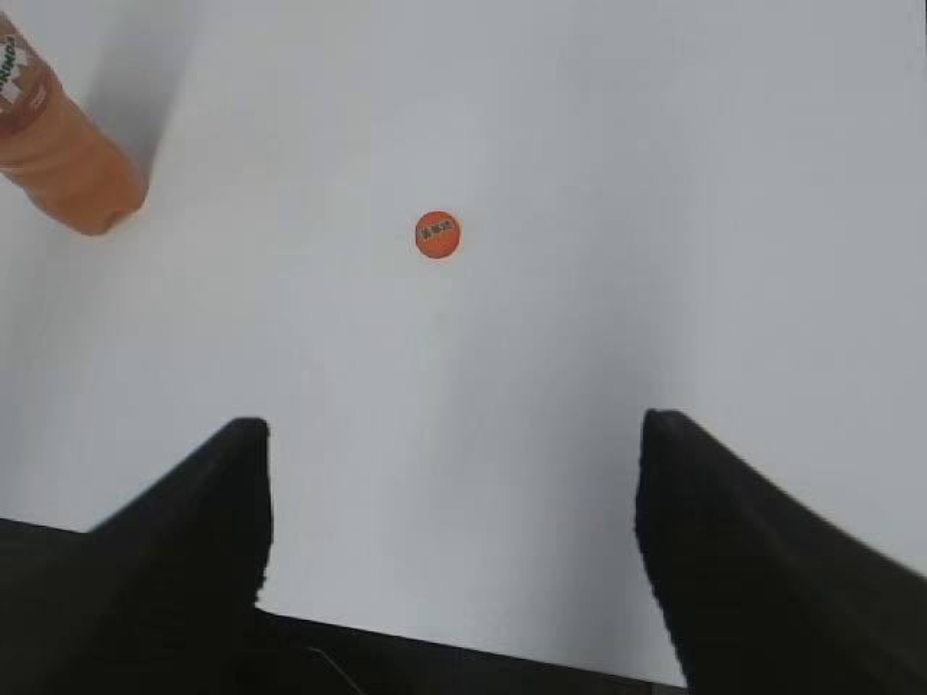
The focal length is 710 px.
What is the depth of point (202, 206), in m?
0.475
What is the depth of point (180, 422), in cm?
43.3
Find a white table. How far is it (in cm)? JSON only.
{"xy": [652, 217], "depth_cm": 47.6}
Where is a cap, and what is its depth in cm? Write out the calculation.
Pixel: (436, 233)
Endpoints: (437, 212), (437, 258)
Size in the image = 258 - 212 = 46 px
Physical size ≈ 3.1 cm
Depth = focal length · physical size / size in the image = 710 · 3.1 / 46 = 47.8 cm
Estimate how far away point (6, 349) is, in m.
0.445
